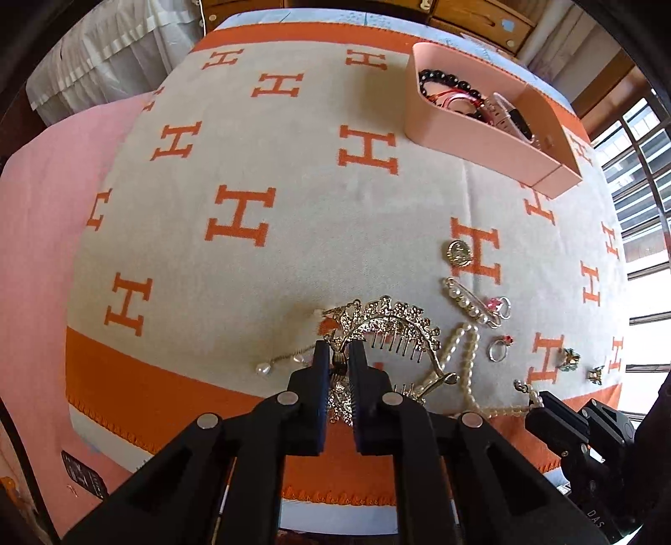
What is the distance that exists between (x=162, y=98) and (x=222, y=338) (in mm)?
272

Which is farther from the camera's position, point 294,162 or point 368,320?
point 294,162

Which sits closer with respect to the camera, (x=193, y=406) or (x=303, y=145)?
(x=193, y=406)

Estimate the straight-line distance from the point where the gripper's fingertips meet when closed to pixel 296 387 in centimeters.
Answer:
4.5

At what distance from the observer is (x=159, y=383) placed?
0.142 meters

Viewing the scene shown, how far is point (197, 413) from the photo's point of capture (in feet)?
0.461

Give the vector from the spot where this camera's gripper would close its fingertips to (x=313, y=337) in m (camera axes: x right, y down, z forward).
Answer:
(-0.012, -0.003, 0.022)

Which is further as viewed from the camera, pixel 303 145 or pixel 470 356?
pixel 303 145

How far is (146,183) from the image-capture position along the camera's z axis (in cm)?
16.5

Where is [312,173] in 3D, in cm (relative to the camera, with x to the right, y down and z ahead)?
(-1.5, -7.8, 17.0)

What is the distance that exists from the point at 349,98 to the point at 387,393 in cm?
22.7

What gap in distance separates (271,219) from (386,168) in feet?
0.297

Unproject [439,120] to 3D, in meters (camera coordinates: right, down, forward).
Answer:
(0.074, -0.115, 0.144)

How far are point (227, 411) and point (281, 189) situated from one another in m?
0.153

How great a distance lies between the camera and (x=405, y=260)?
16.3 cm

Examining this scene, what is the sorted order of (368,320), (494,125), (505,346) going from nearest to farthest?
(368,320) < (505,346) < (494,125)

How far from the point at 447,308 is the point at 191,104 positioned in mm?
290

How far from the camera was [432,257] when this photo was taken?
0.538ft

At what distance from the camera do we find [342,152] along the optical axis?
0.174m

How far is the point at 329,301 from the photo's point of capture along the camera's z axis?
15.6 centimetres

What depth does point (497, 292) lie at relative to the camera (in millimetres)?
162

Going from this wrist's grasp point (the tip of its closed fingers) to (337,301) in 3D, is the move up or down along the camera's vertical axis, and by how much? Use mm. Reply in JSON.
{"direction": "up", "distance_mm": 24}

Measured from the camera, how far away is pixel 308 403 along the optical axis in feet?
0.257

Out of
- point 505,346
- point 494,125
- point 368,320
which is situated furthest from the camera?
point 494,125

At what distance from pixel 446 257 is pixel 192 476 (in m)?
0.177

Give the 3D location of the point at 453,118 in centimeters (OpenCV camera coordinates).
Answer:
(8.2, -11.5, 13.7)

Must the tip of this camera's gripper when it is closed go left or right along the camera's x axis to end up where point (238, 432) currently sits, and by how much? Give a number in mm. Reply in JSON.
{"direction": "left", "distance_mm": 28}
